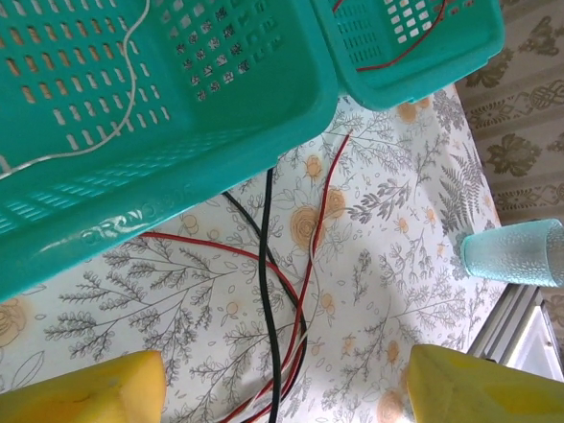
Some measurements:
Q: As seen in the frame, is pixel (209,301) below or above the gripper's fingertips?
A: Above
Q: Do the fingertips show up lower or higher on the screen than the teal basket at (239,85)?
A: Lower
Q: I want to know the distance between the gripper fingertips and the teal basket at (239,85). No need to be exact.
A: About 184 mm
